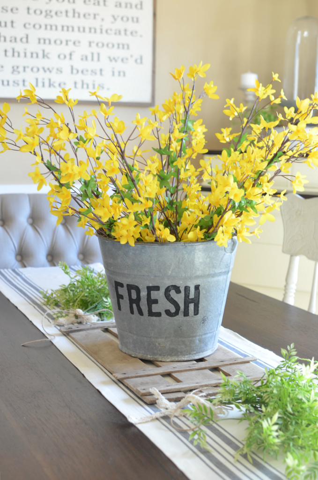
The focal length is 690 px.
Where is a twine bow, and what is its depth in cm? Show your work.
Pixel: (69, 320)
Endpoints: (21, 343), (107, 308)
Apparent size = √((107 - 21)² + (343 - 308)²) = 93 px
Physical size ≈ 19.6 cm
Distance from the camera = focal length · physical size / apparent size = 690 · 19.6 / 93 = 145.4 cm
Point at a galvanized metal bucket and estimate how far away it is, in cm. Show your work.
Pixel: (168, 296)
Endpoints: (107, 277), (222, 313)
Apparent size = √((222 - 107)² + (313 - 277)²) = 121 px
Physical size ≈ 21.5 cm
Distance from the camera = focal length · physical size / apparent size = 690 · 21.5 / 121 = 122.6 cm
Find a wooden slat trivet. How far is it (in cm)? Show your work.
Pixel: (162, 369)
Endpoints: (60, 328), (257, 379)
Apparent size = √((257 - 60)² + (379 - 328)²) = 203 px
Physical size ≈ 36.0 cm
Distance from the camera = focal length · physical size / apparent size = 690 · 36.0 / 203 = 122.4 cm
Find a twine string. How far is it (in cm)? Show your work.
Pixel: (177, 408)
Endpoints: (127, 417), (224, 406)
Apparent size = √((224 - 127)² + (417 - 406)²) = 98 px
Physical size ≈ 15.4 cm
Distance from the camera = focal length · physical size / apparent size = 690 · 15.4 / 98 = 108.4 cm
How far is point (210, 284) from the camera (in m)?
1.241
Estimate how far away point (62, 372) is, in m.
1.228
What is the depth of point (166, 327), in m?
1.234
